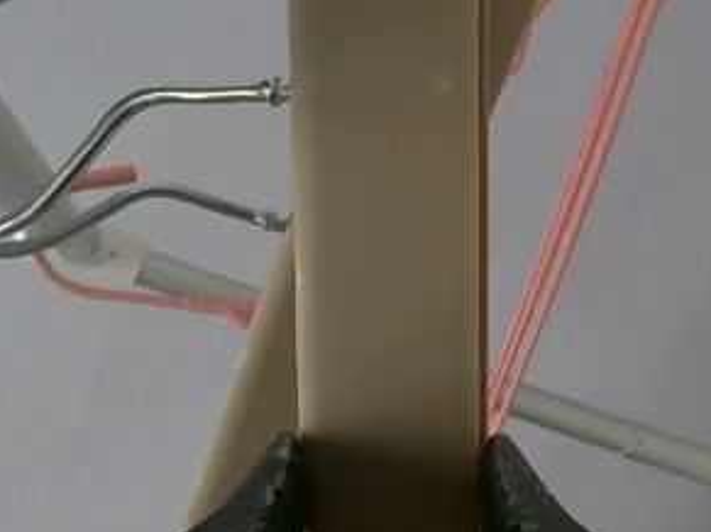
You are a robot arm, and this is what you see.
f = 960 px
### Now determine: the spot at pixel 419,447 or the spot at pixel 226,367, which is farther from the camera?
The spot at pixel 226,367.

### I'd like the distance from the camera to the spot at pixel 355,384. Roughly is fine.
Approx. 0.14 m.

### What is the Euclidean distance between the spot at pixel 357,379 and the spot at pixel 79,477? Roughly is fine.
Approx. 0.70 m.

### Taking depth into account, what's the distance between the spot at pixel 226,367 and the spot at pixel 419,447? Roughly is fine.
Approx. 0.66 m.

